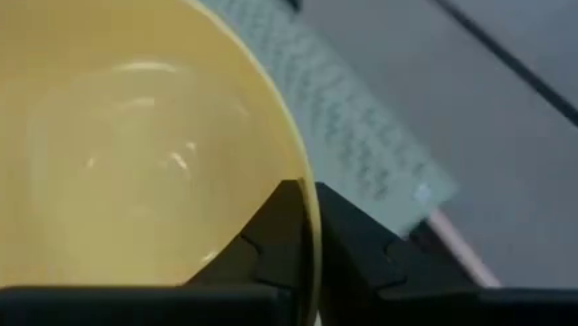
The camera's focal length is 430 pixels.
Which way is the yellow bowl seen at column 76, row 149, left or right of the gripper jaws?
left
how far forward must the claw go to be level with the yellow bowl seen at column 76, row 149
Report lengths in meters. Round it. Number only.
0.03
